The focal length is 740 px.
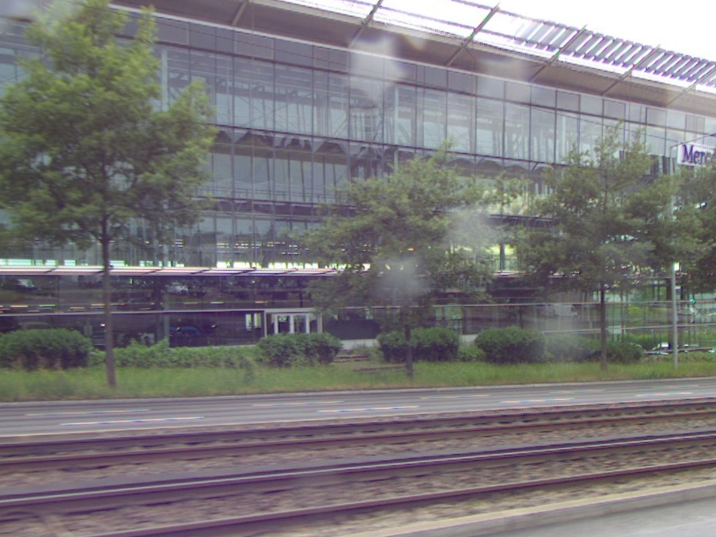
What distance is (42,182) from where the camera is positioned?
18.6 metres

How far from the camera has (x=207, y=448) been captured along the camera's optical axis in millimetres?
9289

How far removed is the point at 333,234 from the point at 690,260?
22836mm

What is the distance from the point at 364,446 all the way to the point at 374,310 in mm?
19209

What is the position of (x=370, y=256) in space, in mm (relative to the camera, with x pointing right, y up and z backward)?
(378, 392, -25607)

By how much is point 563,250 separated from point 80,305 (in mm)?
22727

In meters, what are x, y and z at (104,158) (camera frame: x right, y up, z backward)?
(-7.13, 2.99, -20.45)

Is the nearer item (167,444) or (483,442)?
(167,444)

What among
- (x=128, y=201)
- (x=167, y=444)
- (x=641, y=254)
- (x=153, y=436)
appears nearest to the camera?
(x=167, y=444)

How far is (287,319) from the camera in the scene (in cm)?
4164

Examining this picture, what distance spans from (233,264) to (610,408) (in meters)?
23.6

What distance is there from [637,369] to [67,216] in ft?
89.7

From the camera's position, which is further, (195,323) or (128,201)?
(195,323)

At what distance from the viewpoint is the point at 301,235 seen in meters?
28.2

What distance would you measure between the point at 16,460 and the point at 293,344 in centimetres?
2530

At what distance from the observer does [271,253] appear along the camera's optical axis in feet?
135

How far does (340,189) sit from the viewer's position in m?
29.6

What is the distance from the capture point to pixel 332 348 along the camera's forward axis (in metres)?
34.5

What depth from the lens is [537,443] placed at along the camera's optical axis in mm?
10047

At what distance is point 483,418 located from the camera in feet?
47.0

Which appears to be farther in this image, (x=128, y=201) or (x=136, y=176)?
(x=136, y=176)

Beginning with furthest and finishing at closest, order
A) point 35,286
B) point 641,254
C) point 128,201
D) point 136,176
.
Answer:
point 35,286 > point 641,254 > point 136,176 > point 128,201

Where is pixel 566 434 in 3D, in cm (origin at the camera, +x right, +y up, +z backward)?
(311, -242, -1152)
